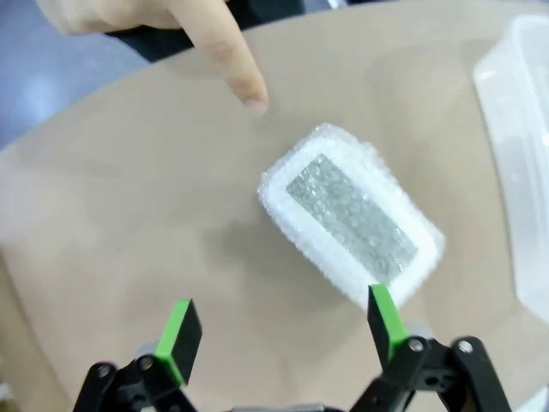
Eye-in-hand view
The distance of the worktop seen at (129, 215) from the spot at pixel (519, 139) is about 38.3 cm.
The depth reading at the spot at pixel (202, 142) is 27.8 cm.
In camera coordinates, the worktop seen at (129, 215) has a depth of 28.0 cm.
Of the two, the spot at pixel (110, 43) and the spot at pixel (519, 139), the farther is the spot at pixel (110, 43).
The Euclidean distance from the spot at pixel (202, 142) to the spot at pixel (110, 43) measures 128.7 cm.
